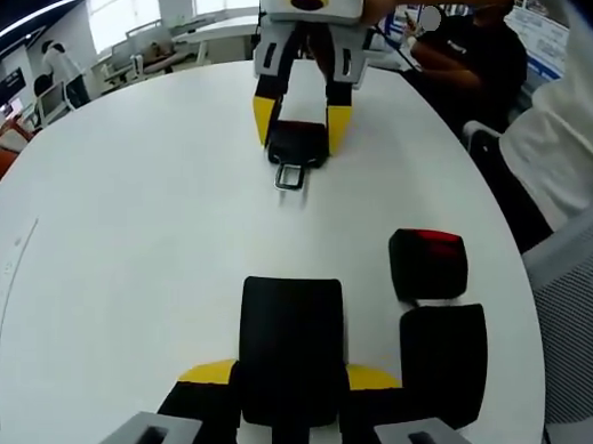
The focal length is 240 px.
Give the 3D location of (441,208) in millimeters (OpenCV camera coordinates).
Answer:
(135, -16, 197)

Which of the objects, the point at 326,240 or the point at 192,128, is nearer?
the point at 326,240

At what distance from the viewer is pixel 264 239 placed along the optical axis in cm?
16.3

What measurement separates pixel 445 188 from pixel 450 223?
4.7 cm

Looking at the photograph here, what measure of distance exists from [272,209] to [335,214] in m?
0.05

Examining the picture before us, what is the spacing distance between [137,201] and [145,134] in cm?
13.4

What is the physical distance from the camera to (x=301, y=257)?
15.7 centimetres

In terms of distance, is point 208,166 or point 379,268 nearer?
point 379,268

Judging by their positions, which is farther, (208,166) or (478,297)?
(208,166)

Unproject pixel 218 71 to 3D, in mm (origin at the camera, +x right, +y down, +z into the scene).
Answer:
(-159, -328, 426)

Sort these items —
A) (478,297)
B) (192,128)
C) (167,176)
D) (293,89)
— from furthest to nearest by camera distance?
(293,89)
(192,128)
(167,176)
(478,297)

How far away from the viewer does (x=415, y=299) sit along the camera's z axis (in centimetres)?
14.1

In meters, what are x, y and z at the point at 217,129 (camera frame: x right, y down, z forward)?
(-0.088, -0.107, 0.251)

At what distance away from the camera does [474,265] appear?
162 millimetres

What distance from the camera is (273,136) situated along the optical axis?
0.685ft

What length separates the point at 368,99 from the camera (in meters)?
0.33

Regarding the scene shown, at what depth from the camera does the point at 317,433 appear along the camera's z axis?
90 millimetres

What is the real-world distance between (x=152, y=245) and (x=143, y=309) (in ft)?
0.16

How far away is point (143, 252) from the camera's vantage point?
0.491 feet

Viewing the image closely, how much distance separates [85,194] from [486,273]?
1.317 feet

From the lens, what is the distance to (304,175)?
20.5 centimetres

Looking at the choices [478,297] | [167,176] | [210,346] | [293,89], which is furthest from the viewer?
[293,89]
